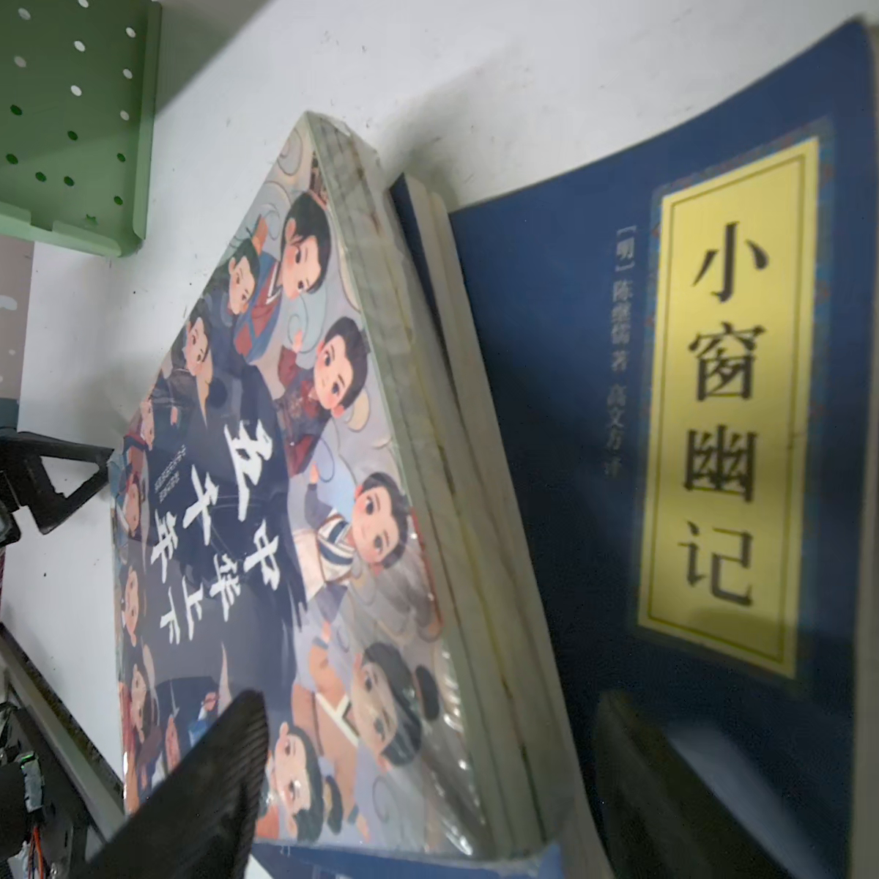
Input: Estimate the physical length of the yellow label from the picture. Give it in cm.
Output: 9.2
Input: Which is the more faraway one, the cartoon book @ (x=313, y=578) or the yellow label?
Output: cartoon book
